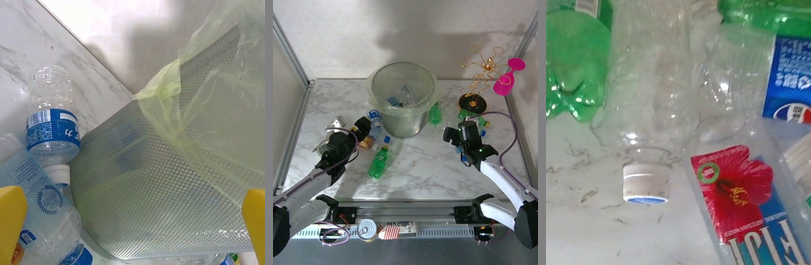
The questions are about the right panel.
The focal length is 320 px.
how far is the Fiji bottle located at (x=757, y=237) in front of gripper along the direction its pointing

59 millimeters.

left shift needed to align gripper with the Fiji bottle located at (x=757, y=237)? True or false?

False.

